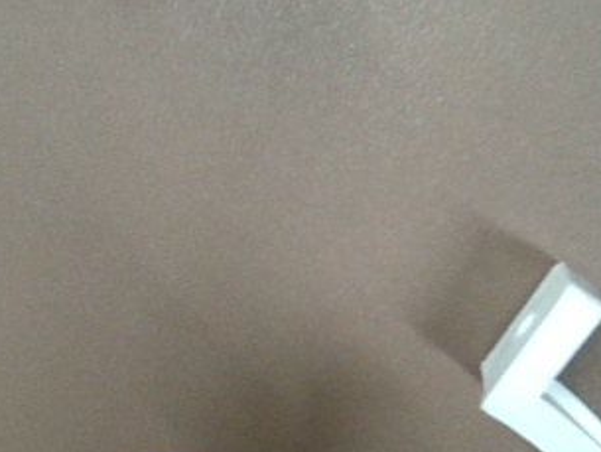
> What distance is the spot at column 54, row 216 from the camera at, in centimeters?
Roughly 16.8 cm.
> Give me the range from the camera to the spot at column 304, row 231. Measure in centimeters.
Roughly 15.9 cm.
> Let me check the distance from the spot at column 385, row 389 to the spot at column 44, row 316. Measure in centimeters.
Roughly 7.9 cm.
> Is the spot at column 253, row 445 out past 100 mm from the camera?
Yes.
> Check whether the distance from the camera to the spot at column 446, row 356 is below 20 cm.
Yes.
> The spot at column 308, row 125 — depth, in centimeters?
Roughly 15.7 cm.
